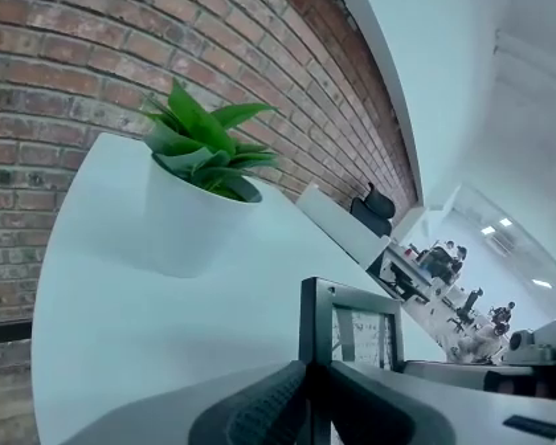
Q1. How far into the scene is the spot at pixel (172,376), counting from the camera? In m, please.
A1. About 0.107 m.

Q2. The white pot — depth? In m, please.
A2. About 0.153 m.

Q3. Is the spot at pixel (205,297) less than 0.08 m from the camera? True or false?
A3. False.

